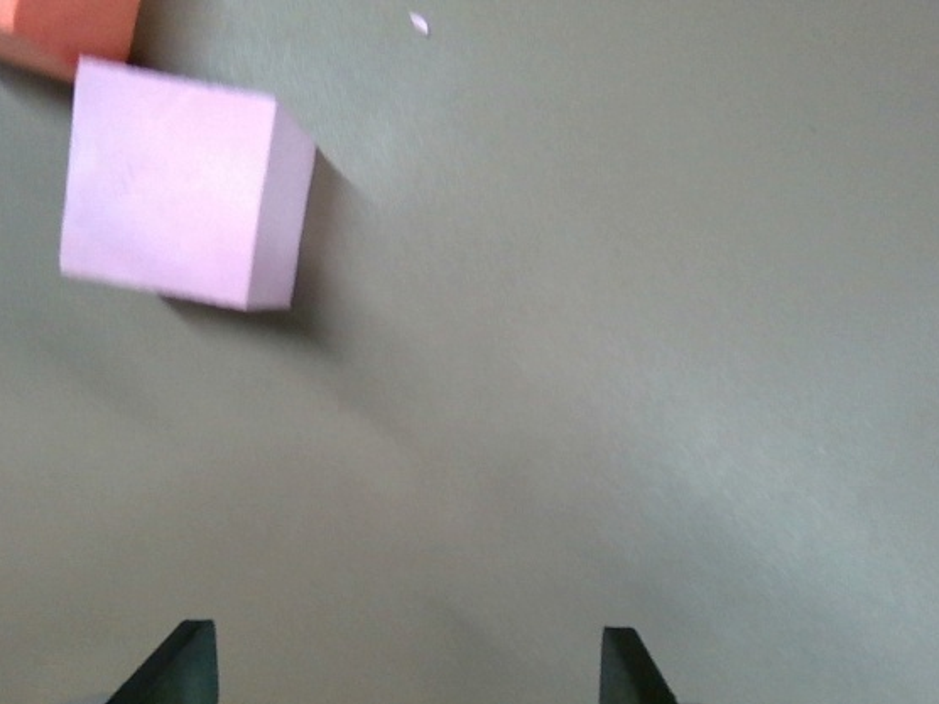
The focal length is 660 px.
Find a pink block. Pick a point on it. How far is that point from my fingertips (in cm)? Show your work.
Where the fingertips would meet: pixel (410, 659), depth ~ 16.4 cm
Pink block: pixel (188, 184), depth ~ 19.9 cm
Ahead = object depth - fingertip depth = 19.9 - 16.4 = 3.5 cm
Right of the fingertips ~ -7.0 cm
Down from the fingertips ~ -13.2 cm
Total distance = sqrt(ahead**2 + right**2 + down**2) = sqrt(3.5**2 + (-7.0)**2 + (-13.2)**2) = 15.3 cm
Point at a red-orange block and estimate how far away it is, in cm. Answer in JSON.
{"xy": [37, 34], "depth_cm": 19.7}
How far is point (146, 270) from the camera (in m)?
0.20
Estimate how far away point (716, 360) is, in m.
0.27
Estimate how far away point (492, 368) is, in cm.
26.8
